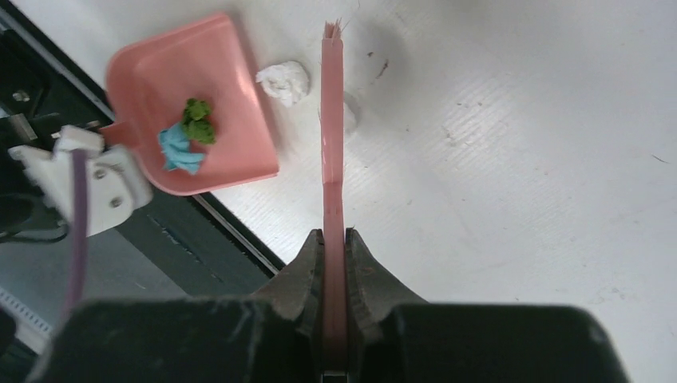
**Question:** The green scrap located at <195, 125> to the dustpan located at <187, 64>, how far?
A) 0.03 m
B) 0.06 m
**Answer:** B)

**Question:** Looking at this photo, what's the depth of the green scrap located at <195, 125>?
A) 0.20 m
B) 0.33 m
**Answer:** B)

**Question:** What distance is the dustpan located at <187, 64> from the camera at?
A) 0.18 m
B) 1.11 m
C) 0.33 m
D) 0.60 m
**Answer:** C)

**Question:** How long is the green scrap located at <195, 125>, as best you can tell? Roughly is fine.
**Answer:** 0.04 m.

